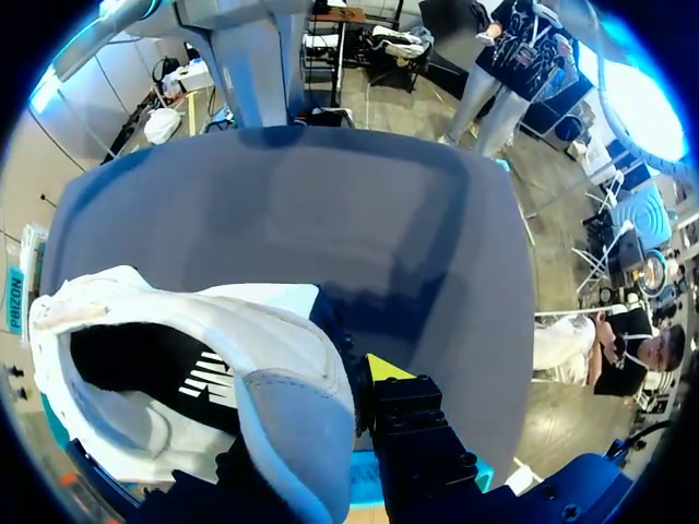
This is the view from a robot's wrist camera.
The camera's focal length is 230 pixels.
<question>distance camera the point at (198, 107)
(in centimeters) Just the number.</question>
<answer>134.6</answer>
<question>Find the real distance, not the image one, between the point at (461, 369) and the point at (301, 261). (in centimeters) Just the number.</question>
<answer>34.6</answer>
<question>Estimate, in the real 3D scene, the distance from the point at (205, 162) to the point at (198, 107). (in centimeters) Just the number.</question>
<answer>182.2</answer>
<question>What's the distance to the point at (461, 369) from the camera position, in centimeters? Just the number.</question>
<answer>35.8</answer>
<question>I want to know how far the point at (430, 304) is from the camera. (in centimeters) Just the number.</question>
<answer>38.0</answer>
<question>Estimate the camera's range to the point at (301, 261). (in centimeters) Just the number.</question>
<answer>37.3</answer>
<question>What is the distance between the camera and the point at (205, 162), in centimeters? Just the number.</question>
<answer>39.7</answer>
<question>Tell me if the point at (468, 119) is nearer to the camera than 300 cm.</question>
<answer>yes</answer>
